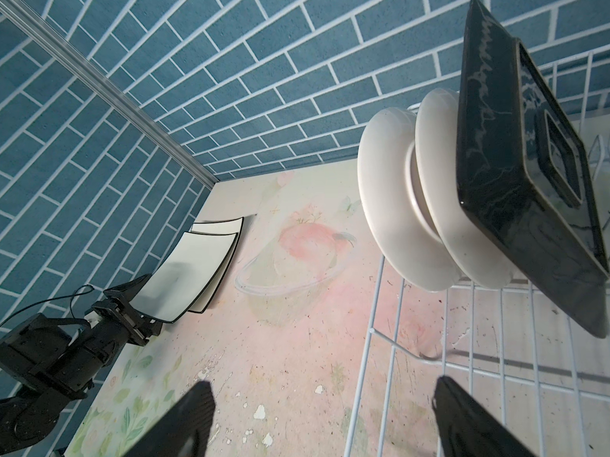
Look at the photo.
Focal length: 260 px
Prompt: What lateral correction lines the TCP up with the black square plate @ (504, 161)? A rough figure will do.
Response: Right: 11 centimeters.

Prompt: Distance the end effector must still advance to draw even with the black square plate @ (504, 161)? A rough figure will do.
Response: Approx. 9 centimeters.

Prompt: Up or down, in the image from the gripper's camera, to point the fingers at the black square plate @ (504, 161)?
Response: Up.

